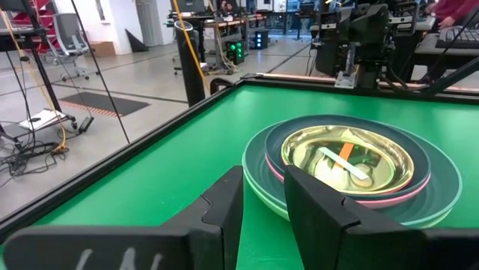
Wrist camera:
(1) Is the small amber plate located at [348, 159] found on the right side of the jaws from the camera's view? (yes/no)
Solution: Yes.
